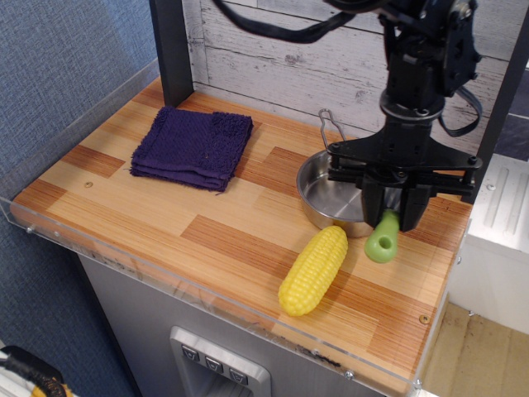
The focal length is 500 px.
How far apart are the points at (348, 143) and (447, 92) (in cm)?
8.4
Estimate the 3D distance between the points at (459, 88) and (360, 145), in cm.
7.8
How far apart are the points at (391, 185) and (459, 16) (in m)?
0.14
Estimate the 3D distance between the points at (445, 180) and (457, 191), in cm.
1.2
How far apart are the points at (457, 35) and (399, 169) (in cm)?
10.0
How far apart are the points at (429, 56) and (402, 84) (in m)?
0.02
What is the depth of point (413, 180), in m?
0.36
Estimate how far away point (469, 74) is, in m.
0.30
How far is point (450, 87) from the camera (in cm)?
29.4
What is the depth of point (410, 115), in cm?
30.6
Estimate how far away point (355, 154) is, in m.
0.35
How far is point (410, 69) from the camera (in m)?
0.29
